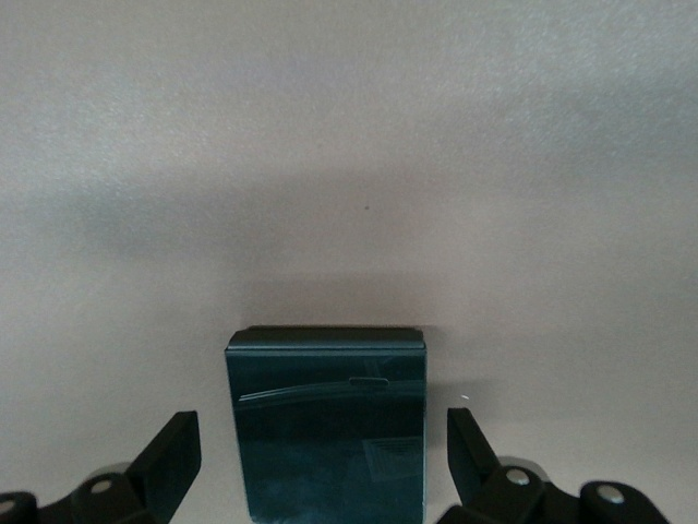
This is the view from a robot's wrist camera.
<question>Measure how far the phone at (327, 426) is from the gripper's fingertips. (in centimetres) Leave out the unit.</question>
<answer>1.0</answer>
